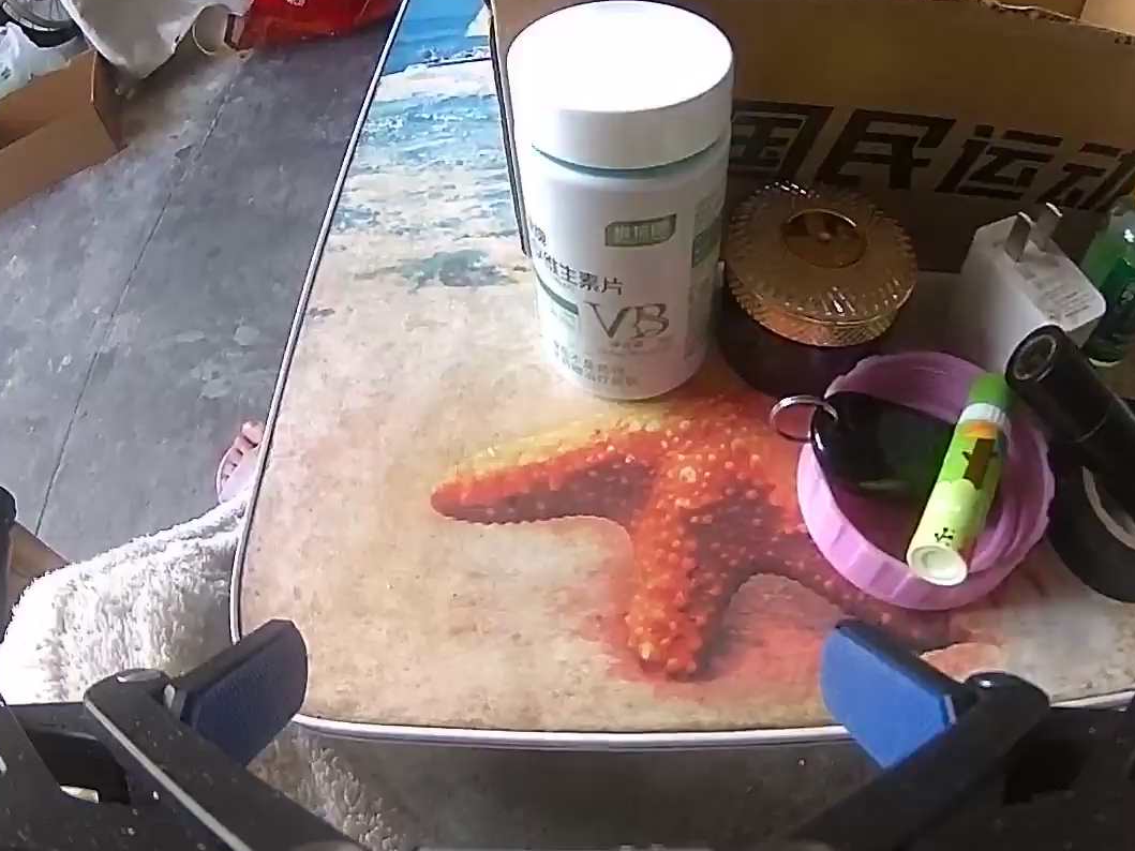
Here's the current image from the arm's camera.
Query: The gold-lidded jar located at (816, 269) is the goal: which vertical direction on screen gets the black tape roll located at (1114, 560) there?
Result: up
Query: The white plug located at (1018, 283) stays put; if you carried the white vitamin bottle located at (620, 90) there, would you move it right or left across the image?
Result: right
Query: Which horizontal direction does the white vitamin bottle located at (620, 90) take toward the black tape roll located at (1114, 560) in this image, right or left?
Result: right
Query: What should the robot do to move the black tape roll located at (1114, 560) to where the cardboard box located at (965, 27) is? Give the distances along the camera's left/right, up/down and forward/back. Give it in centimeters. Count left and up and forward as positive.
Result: +5.2, +15.0, -1.5
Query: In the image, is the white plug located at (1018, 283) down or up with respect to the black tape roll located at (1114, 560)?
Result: up
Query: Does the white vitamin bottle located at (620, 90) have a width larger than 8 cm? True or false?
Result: false
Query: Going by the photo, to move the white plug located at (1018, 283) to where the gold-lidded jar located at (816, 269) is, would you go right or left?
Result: left
